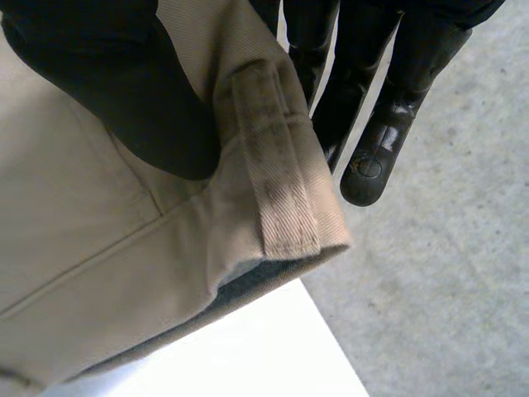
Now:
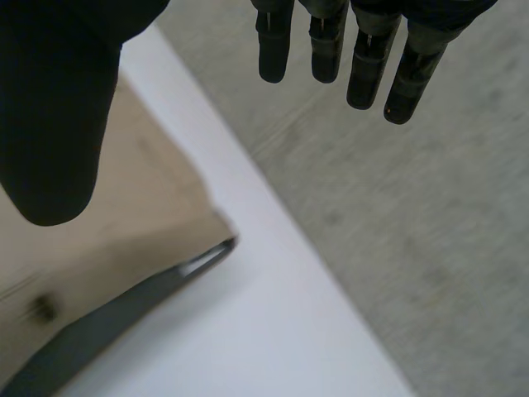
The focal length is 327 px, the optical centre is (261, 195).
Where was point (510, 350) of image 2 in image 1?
[447, 353]
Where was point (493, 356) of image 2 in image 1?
[433, 358]
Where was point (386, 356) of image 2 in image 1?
[343, 354]
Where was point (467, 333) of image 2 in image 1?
[413, 338]
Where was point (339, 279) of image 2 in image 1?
[307, 282]
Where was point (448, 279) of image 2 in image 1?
[401, 289]
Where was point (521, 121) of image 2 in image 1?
[470, 157]
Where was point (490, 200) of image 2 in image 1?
[441, 223]
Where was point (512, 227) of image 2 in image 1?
[457, 247]
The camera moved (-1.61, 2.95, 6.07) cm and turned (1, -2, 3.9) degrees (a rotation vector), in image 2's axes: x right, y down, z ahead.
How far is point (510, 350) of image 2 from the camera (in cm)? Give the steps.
Same point in image 1: (447, 353)
Lens distortion: small
With the camera's turn undone = (447, 353) rotated by (-1, 2, -3.9) degrees = (475, 350)
Parallax in x = 475 - 510 = -35 px
Pixels from centre = 475 - 261 = 214 px
Depth = (focal length * move right - pixels from centre * move ahead) / parallax = (327 * (-1.61) - 214 * 6.07) / (-35) = (-526.47 - 1298.98) / (-35) = -1825.45 / (-35) = 52.2 cm
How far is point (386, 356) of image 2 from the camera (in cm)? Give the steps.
Same point in image 1: (343, 354)
Lens distortion: small
With the camera's turn undone = (343, 354) rotated by (-1, 2, -3.9) degrees = (367, 356)
Parallax in x = 367 - 386 = -19 px
Pixels from centre = 367 - 261 = 106 px
Depth = (focal length * move right - pixels from centre * move ahead) / parallax = (327 * (-1.61) - 106 * 6.07) / (-19) = (-526.47 - 643.42) / (-19) = -1169.89 / (-19) = 61.6 cm
